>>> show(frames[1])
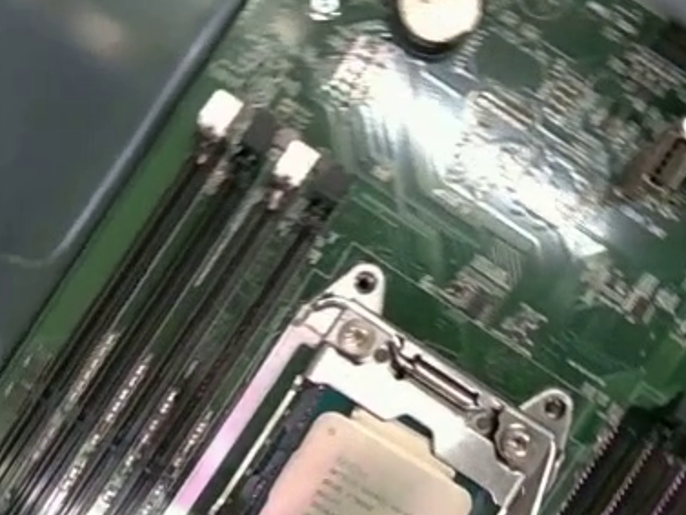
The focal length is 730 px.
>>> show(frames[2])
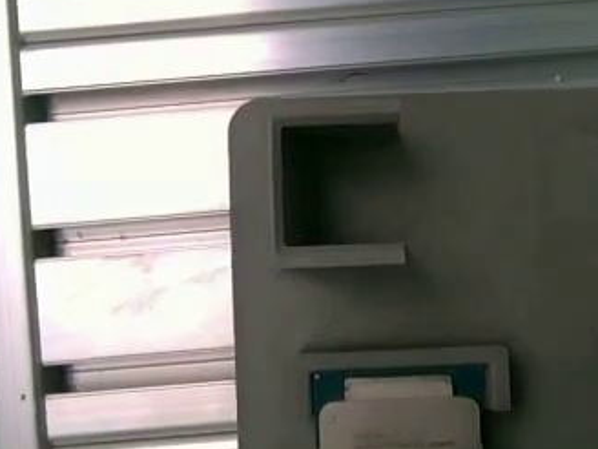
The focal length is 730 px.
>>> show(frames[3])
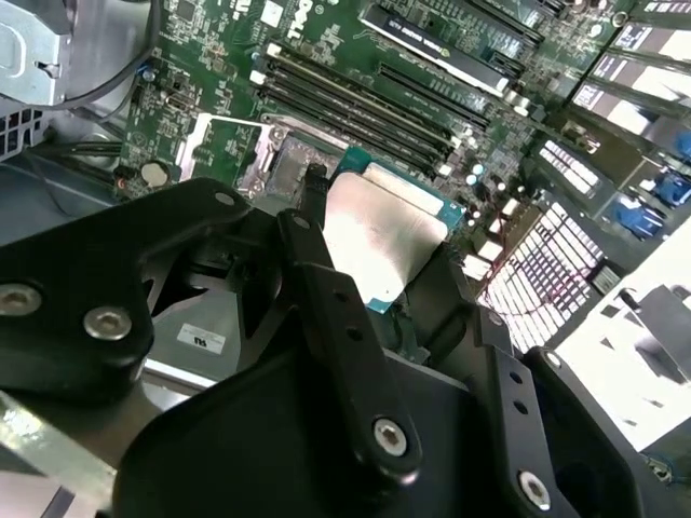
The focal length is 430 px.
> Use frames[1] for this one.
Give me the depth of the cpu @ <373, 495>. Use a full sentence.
The range from the camera to the cpu @ <373, 495> is 0.168 m.
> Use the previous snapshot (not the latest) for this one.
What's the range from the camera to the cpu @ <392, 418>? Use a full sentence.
The range from the camera to the cpu @ <392, 418> is 0.189 m.
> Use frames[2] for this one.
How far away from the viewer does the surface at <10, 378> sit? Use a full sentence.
The range from the camera to the surface at <10, 378> is 0.221 m.
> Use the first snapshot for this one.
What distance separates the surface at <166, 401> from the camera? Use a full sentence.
The picture puts the surface at <166, 401> at a depth of 0.171 m.
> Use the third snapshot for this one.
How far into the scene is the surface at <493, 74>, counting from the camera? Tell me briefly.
The depth at the surface at <493, 74> is 0.235 m.
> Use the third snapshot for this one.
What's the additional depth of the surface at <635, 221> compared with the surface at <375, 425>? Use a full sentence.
Relative to the camera, the surface at <635, 221> is deeper than the surface at <375, 425> by 0.157 m.
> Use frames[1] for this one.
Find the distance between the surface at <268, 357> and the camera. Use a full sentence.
The estimated depth of the surface at <268, 357> from the camera is 0.174 m.
